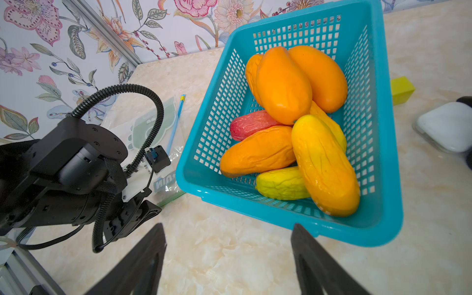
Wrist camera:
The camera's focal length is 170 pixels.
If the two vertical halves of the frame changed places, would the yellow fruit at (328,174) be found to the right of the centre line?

no

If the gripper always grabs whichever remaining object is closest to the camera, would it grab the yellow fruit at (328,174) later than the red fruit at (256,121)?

no

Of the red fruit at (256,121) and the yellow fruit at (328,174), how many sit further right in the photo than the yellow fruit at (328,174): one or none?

none

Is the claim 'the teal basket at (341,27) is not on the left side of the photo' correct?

yes

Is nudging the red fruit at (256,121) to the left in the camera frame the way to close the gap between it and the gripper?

yes

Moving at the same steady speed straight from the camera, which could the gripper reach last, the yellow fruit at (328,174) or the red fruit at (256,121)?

the red fruit

